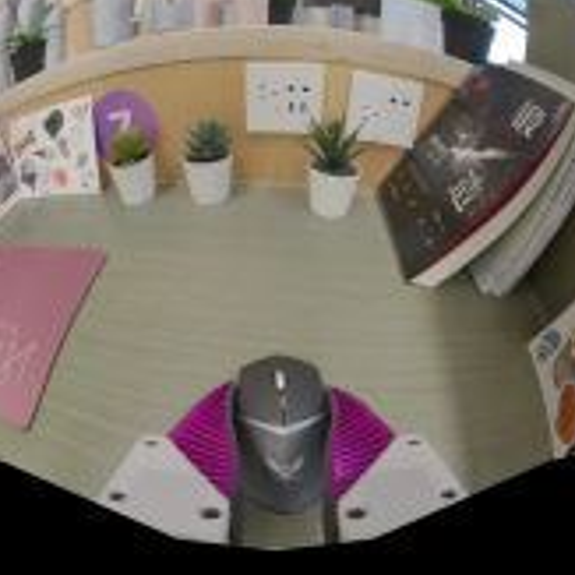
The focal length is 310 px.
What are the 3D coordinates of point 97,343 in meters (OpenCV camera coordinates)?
(-0.158, 0.049, 0.219)

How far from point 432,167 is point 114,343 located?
35.6 cm

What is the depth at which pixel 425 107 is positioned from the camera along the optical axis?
303 mm

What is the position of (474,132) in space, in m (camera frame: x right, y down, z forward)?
(0.191, -0.153, 0.239)

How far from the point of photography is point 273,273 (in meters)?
0.285

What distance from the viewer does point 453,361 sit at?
225 millimetres

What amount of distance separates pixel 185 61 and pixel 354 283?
0.319 metres

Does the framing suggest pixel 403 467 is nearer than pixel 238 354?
Yes

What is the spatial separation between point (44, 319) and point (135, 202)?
199 millimetres

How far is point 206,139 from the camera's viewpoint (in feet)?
1.031

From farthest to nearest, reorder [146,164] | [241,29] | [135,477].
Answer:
[146,164], [241,29], [135,477]

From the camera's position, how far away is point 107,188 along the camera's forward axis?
1.288ft

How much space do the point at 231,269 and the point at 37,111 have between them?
422mm

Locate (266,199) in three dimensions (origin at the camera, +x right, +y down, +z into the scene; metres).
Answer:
(-0.026, -0.110, 0.375)

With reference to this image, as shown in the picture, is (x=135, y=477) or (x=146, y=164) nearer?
(x=135, y=477)

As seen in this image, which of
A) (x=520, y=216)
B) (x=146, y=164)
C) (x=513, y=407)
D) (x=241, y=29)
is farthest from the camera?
(x=146, y=164)

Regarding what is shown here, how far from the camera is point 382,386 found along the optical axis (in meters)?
0.211

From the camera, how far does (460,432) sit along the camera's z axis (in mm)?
182

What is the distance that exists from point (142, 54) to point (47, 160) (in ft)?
0.791

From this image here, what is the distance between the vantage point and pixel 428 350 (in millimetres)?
232

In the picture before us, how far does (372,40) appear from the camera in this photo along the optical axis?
251 millimetres

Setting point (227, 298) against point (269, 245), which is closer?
point (227, 298)

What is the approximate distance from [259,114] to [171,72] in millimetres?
126
